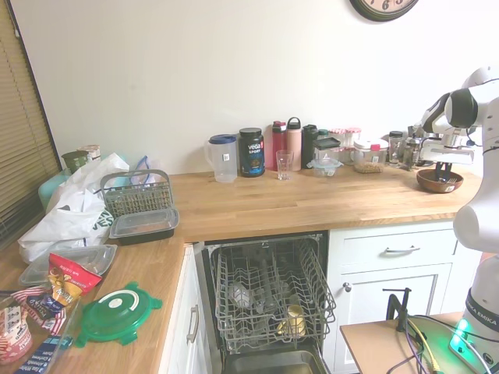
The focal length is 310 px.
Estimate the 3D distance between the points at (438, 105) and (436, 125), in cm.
11.4
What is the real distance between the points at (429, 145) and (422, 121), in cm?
14.5
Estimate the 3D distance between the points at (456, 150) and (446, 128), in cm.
17.2
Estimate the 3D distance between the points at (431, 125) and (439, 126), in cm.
2.8
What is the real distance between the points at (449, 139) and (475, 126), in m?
0.12
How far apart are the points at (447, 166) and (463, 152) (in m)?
0.08
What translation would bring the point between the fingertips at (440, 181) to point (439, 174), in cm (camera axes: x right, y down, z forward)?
-1.5, -2.9, -1.9
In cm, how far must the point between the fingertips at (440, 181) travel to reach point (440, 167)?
6.7
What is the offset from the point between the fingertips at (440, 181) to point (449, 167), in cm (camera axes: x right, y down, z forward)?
1.4, -5.7, -4.0
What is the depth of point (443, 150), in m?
1.26
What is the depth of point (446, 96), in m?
1.00
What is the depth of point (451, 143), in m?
1.22
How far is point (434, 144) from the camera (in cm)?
126.2
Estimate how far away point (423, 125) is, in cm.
117.1
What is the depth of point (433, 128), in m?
1.15
